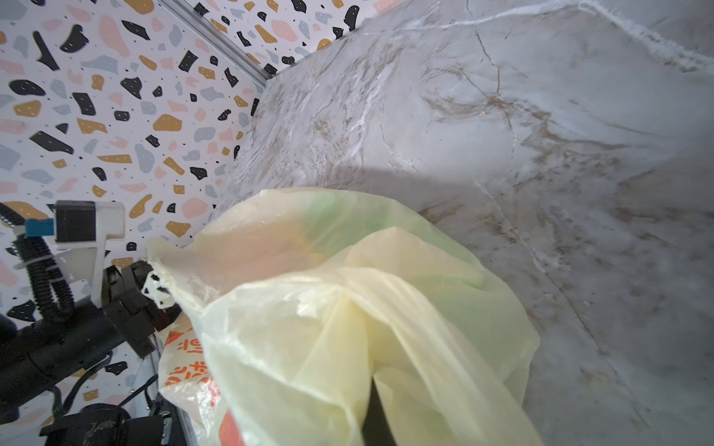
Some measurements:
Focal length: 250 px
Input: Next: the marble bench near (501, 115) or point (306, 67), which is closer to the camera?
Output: the marble bench near (501, 115)
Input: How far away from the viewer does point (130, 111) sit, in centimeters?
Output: 57.9 centimeters
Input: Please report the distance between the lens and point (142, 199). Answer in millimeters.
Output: 618 millimeters
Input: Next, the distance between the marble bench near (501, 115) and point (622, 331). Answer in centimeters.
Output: 17.3 centimeters
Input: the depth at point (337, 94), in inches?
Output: 17.0 inches
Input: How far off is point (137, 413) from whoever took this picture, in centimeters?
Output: 47.7 centimeters
